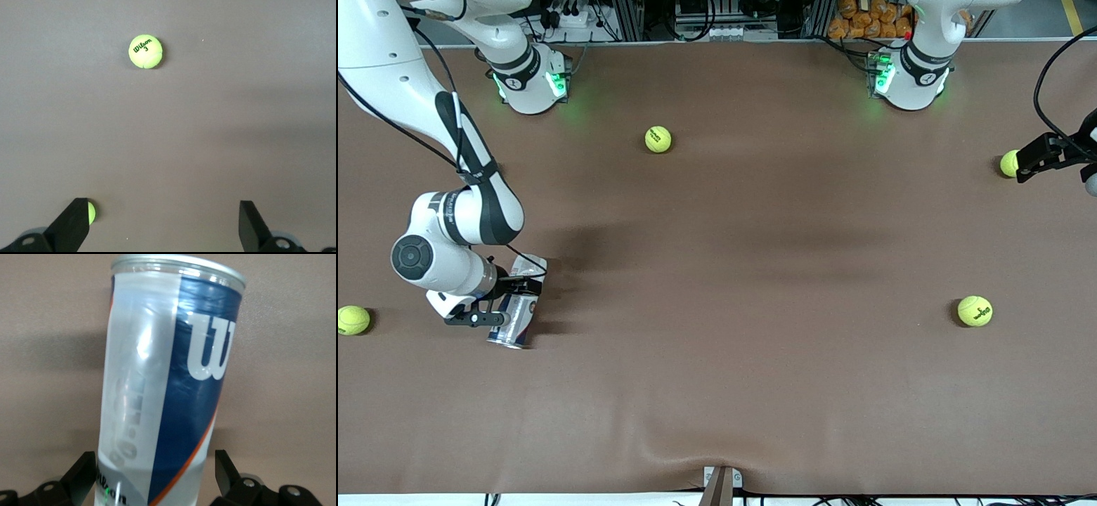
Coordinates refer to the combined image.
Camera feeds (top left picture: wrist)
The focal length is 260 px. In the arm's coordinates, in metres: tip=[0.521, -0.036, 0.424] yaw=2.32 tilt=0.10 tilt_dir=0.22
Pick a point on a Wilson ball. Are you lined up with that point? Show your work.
Wilson ball: pixel (145, 51)
Where the gripper would land: (185, 112)
Error right in the image ≈ -0.073 m
Error up in the image ≈ 0.132 m
Image right, in the arm's axes = (cos(yaw), sin(yaw)) = (cos(2.32), sin(2.32)) = (-0.681, 0.732)
Image up, in the arm's axes = (-sin(yaw), cos(yaw)) = (-0.732, -0.681)
Move = error right × image right + error up × image up = -0.073 × (-0.681, 0.732) + 0.132 × (-0.732, -0.681) = (-0.047, -0.143) m
Target = tip + move = (0.521, -0.036) + (-0.047, -0.143) = (0.474, -0.179) m
Length of the move = √((-0.047)² + (-0.143)²) = 0.151 m
Lined up (within 0.02 m)? 0.151 ≥ 0.02, so no
